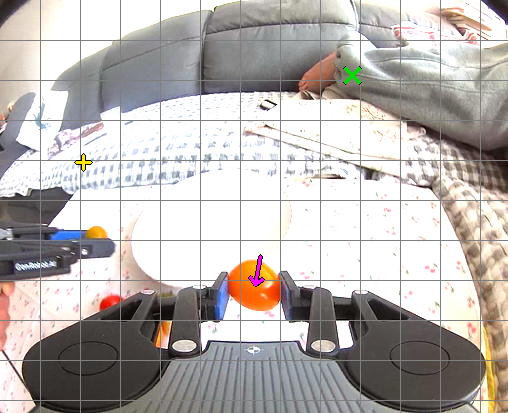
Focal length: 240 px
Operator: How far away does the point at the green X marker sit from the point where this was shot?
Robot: 43 cm
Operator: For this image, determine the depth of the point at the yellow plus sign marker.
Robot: 51 cm
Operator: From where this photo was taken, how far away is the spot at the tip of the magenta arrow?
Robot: 13 cm
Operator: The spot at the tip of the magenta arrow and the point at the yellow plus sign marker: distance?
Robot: 63 cm
